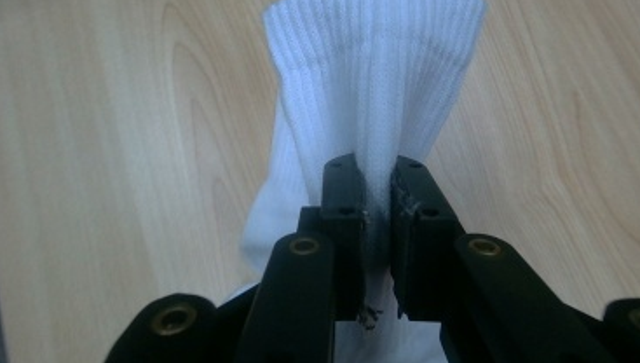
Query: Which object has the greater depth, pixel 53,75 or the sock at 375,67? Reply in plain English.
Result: When pixel 53,75 and the sock at 375,67 are compared by camera distance, the farther is pixel 53,75.
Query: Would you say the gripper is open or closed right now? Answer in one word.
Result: Closed
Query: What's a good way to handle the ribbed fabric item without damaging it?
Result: Grip it gently and lift slowly so the knit doesn't snag or stretch.
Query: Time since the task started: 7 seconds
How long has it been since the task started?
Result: It has been 7 seconds since the task started.
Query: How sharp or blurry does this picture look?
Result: Slightly soft and grainy
